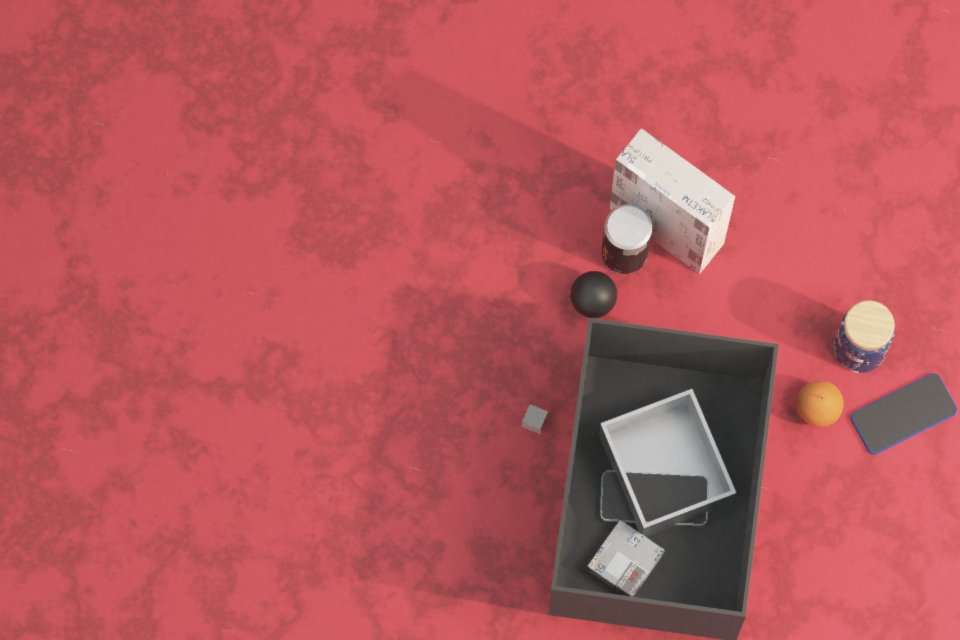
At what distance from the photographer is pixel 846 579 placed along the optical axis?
180.13 inches

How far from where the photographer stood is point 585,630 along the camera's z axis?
14.942 feet

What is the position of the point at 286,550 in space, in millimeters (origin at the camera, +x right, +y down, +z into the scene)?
(-268, 319, 4586)

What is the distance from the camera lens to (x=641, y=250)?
15.124 feet

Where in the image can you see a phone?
(904,413)

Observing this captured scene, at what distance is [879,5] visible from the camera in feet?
15.807

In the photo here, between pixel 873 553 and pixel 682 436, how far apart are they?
310 millimetres

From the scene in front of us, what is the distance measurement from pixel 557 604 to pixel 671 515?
202mm

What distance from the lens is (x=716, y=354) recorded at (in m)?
4.566

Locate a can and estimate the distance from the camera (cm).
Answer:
[626,239], 458.7 cm

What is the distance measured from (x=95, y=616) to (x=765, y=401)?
966mm

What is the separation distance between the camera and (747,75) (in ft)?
15.704

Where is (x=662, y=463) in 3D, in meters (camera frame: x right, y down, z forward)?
(0.254, 0.200, 4.616)

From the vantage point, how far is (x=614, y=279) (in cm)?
469.8

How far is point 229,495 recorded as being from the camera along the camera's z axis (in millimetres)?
4608

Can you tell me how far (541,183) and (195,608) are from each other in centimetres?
78.2
